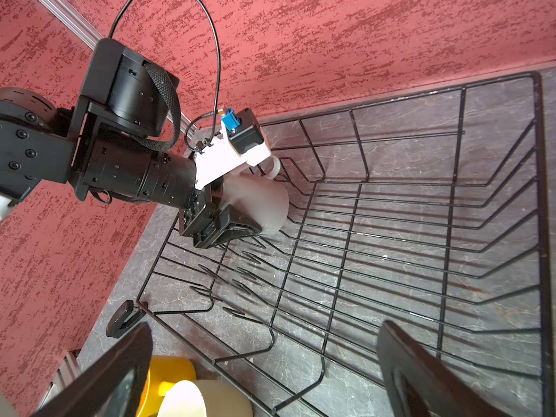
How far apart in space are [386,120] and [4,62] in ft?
2.664

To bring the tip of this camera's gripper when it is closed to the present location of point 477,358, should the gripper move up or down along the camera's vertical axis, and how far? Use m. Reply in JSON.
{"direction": "down", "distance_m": 0.088}

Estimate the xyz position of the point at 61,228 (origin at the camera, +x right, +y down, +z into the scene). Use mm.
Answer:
(-576, 49, 579)

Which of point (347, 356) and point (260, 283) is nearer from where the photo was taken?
point (347, 356)

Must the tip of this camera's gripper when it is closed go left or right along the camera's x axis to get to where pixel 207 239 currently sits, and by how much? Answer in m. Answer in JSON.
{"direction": "left", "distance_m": 0.082}

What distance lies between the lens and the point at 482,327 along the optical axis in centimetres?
25.6

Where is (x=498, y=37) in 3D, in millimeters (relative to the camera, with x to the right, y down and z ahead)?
(302, -220, 342)

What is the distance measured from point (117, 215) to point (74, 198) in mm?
116

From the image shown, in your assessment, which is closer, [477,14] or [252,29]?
[477,14]

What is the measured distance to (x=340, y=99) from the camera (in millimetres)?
519

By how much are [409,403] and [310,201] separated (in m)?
0.348

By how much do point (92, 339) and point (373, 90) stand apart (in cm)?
86.8

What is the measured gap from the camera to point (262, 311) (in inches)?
14.99

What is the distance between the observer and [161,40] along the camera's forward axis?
531 millimetres

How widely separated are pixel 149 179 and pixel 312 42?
372 millimetres

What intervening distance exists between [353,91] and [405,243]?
31.8cm

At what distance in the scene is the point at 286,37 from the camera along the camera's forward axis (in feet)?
1.409

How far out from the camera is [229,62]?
20.67 inches

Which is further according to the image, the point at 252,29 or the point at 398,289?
the point at 252,29

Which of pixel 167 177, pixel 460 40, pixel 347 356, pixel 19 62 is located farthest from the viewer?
pixel 19 62

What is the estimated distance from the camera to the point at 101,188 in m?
0.214

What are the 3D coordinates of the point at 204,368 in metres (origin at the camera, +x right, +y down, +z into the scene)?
(-0.125, 0.251, 0.389)

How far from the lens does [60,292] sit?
59.2 centimetres

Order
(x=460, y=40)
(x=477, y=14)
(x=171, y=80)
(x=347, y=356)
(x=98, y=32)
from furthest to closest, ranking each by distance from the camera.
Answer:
(x=98, y=32)
(x=460, y=40)
(x=477, y=14)
(x=347, y=356)
(x=171, y=80)

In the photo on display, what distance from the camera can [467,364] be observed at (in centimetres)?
25.0

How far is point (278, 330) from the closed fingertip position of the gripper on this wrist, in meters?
0.281

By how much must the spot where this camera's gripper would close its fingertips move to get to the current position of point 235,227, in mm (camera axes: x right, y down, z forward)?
(-47, -28, 188)
